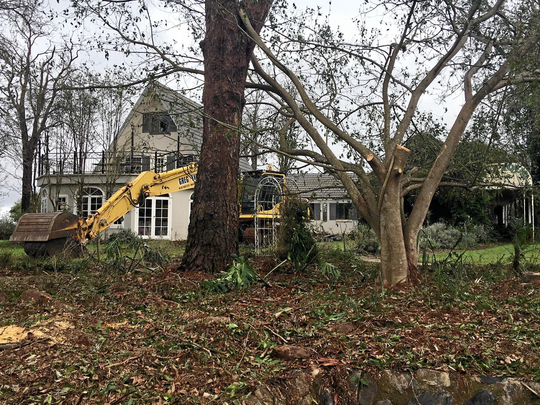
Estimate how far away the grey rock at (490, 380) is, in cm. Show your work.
Endpoints: (476, 377), (504, 379)
True span: about 21.6 cm
Span in the image = sqrt((504 - 476)^2 + (379 - 377)^2) = 28 px
Focal length: about 510 px
Distance = focal length * true span / span in the image = 510 * 21.6 / 28 = 393.4 cm
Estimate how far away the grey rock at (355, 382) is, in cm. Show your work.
Endpoints: (355, 370), (355, 392)
True span: about 16.6 cm
Span in the image = 392 - 370 = 22 px
Distance = focal length * true span / span in the image = 510 * 16.6 / 22 = 384.8 cm
